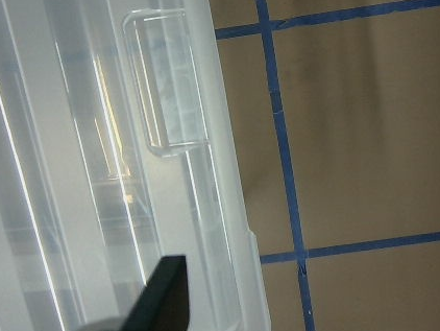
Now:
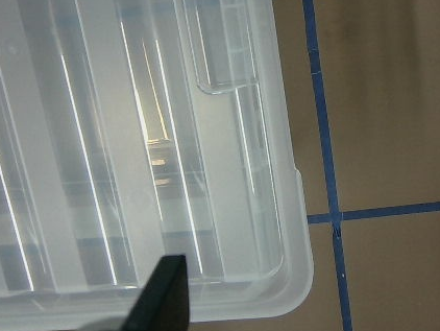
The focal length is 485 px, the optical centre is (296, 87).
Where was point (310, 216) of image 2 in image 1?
[276, 256]
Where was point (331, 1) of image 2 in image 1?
[290, 42]
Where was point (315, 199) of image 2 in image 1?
[280, 238]
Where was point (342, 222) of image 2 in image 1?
[307, 260]
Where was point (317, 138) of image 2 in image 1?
[280, 177]
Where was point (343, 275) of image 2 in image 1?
[310, 312]
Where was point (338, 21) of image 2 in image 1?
[298, 61]
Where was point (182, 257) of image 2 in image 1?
on the gripper
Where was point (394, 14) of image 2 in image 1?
[354, 53]
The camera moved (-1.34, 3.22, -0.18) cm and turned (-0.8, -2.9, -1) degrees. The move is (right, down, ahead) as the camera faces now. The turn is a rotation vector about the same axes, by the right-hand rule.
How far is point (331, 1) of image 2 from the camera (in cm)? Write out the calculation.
Same point in image 1: (290, 42)
Lens distortion: small
With the camera's turn undone = (290, 42) rotated by (0.8, 2.9, 1) degrees = (315, 35)
Shift in y = 35 - 1 = 34 px
Pixels from centre = 35 - 87 = -52 px
Depth = (focal length * move down - pixels from centre * move ahead) / shift = (485 * 3.22 - (-52) * (-0.18)) / 34 = (1561.7 - 9.36) / 34 = 1552.34 / 34 = 45.7 cm
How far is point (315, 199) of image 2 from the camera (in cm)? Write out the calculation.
Same point in image 1: (280, 238)
Lens distortion: small
With the camera's turn undone = (280, 238) rotated by (0.8, 2.9, 1) degrees = (302, 230)
Shift in y = 230 - 199 = 31 px
Pixels from centre = 230 - 87 = 143 px
Depth = (focal length * move down - pixels from centre * move ahead) / shift = (485 * 3.22 - 143 * (-0.18)) / 31 = (1561.7 - (-25.74)) / 31 = 1587.44 / 31 = 51.2 cm
